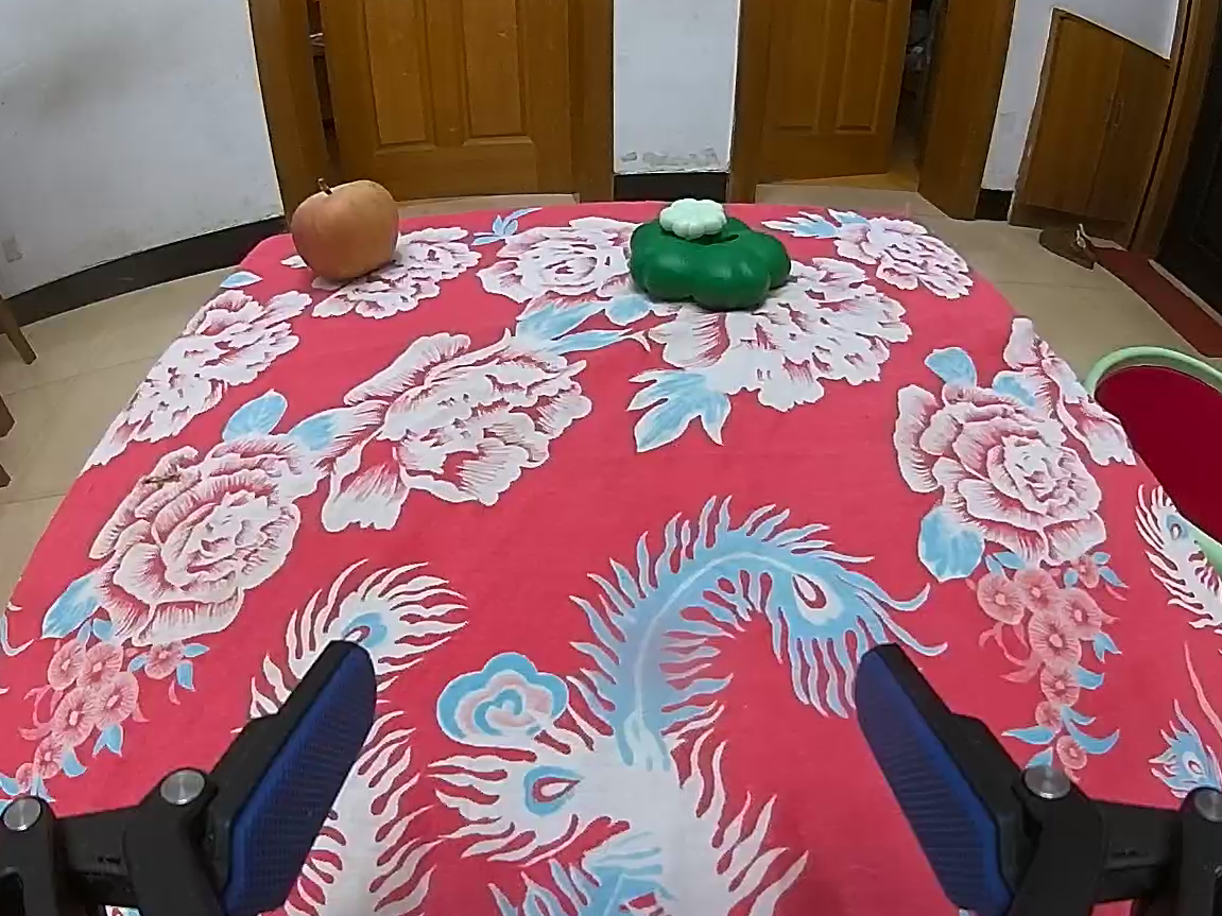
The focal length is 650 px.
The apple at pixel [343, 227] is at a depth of 35.5 cm.
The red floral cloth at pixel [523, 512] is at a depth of 24.0 cm.
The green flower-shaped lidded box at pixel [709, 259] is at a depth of 34.3 cm.
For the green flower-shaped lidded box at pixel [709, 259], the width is 9.4 cm.
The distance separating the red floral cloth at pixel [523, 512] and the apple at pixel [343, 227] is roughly 24.1 cm.
